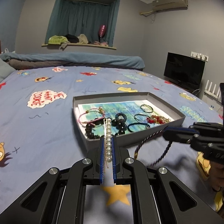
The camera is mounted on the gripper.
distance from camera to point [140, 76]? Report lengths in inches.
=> 35.2 inches.
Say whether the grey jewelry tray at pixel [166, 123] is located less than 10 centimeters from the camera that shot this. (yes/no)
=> No.
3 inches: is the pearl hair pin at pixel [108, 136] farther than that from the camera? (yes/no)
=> Yes.
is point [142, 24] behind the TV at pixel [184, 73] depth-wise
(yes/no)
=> Yes.
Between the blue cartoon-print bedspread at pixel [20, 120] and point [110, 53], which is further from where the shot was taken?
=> Point [110, 53].
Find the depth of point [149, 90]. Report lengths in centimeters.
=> 56.6 centimeters.
